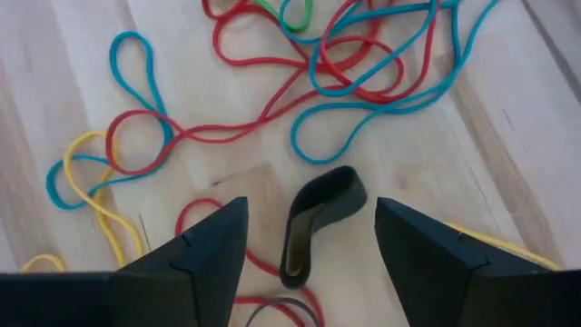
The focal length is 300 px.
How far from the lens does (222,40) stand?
0.154 meters

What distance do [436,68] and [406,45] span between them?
18mm

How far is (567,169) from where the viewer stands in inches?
4.76

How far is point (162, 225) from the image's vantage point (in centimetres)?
15.4

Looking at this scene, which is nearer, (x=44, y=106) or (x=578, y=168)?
(x=578, y=168)

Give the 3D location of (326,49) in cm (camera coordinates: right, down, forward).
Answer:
(1.8, -5.4, 14.2)

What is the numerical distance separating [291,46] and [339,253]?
0.335ft

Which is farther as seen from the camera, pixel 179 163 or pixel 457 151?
pixel 179 163

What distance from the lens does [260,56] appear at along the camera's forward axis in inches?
5.88

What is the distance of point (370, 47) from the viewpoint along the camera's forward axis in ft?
0.454

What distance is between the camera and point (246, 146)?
148 mm

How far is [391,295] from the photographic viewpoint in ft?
0.428

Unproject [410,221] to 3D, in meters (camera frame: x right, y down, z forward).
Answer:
(0.035, 0.017, 0.085)

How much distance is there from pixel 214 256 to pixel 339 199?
66 mm

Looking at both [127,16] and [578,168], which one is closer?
[578,168]

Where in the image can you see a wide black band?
(317, 218)

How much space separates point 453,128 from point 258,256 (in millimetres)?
107

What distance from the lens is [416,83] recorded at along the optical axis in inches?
5.27
